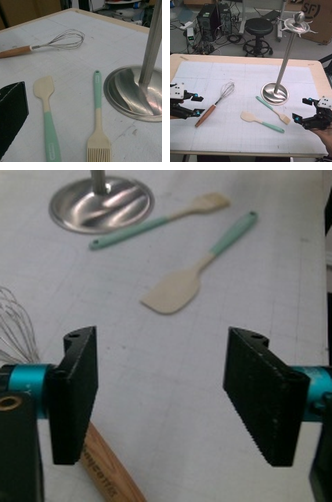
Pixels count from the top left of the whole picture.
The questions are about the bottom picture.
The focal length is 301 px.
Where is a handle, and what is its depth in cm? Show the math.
Position in the image: (112, 472)
Opposite edges: (91, 480), (119, 460)
Apparent span = √((119 - 91)² + (480 - 460)²) = 34 px
Physical span ≈ 2.3 cm
Distance = focal length · physical span / apparent span = 301 · 2.3 / 34 = 20.4 cm
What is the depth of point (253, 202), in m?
0.41
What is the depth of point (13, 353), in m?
0.28
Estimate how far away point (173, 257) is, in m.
0.35
